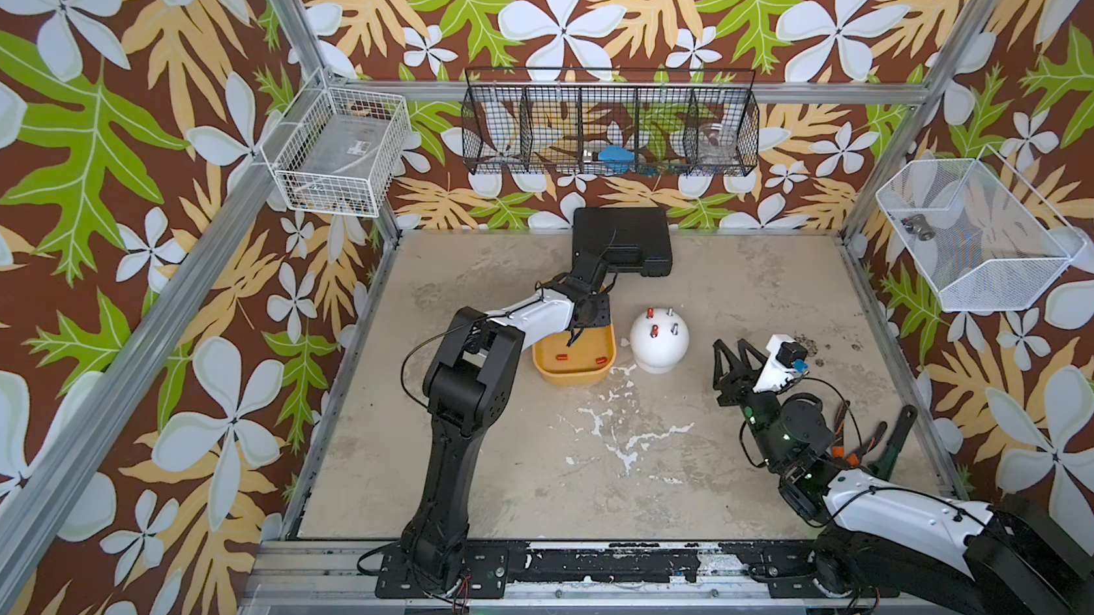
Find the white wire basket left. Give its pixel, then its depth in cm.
(354, 163), 83.6 cm
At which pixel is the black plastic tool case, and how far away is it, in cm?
(604, 238), 115.8 cm
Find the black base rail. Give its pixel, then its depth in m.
(486, 569), 0.755 m
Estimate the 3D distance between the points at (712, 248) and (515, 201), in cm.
50.9
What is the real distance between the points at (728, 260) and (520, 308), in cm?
68.3
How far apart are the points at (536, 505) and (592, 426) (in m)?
0.168
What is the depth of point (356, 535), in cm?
79.6
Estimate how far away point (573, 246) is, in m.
1.136
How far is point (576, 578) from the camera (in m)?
0.752
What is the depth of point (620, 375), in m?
0.977
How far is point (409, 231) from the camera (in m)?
1.257
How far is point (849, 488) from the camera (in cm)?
59.8
